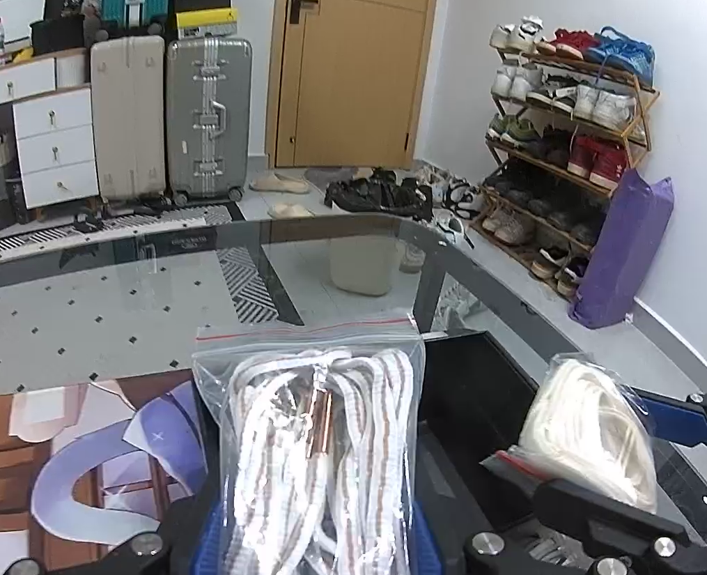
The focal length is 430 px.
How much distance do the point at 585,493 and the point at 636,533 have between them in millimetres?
22

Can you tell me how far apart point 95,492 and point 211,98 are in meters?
1.682

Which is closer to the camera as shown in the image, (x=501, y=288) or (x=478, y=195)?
(x=501, y=288)

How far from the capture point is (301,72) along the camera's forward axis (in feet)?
6.955

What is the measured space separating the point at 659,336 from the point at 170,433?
66.19 inches

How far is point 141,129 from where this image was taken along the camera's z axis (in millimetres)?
1514

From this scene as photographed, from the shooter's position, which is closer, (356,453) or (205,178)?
(356,453)

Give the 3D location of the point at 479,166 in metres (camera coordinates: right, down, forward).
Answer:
(0.685, -0.668, 2.205)

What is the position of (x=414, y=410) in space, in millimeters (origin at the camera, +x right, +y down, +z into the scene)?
(18, 35, 120)

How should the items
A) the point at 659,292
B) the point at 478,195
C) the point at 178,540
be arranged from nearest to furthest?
the point at 178,540 → the point at 659,292 → the point at 478,195

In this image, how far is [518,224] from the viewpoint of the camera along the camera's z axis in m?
1.777

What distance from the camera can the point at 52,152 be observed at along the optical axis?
138.0 centimetres

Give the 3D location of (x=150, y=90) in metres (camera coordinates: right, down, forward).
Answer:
(-0.779, -0.819, 1.445)

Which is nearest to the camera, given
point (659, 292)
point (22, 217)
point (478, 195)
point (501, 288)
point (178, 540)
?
point (178, 540)

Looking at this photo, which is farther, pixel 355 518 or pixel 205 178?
pixel 205 178

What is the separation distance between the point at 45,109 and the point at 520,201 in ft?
6.382

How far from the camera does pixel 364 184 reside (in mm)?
1286

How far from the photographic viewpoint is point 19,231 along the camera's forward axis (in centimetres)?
142.9

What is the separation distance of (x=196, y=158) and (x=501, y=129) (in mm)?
1270

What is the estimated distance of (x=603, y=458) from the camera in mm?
125

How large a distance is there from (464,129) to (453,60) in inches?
17.43

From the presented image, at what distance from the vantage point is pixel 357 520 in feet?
0.293

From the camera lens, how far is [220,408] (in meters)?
0.112
